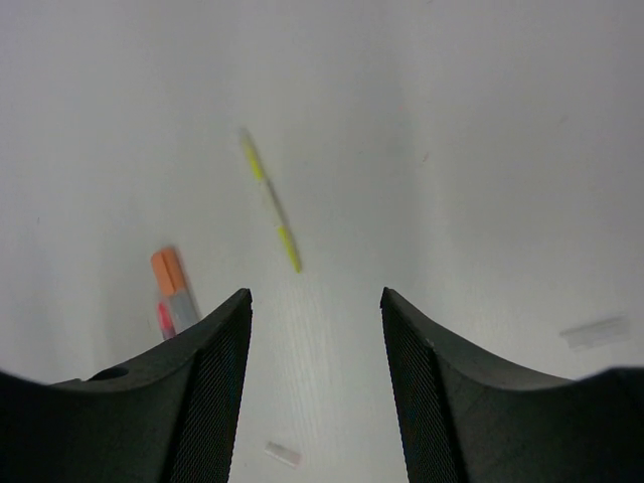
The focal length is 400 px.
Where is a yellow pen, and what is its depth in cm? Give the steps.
Pixel: (249, 148)
Opposite edges: (241, 129), (300, 271)
Apparent size = √((300 − 241)² + (271 − 129)²) = 154 px
Real size ≈ 14.4 cm
Depth = focal length × real size ÷ apparent size = 400 × 14.4 ÷ 154 = 37.4 cm
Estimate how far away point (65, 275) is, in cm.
42.9
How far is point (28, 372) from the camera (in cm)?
44.6
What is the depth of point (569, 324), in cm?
29.9
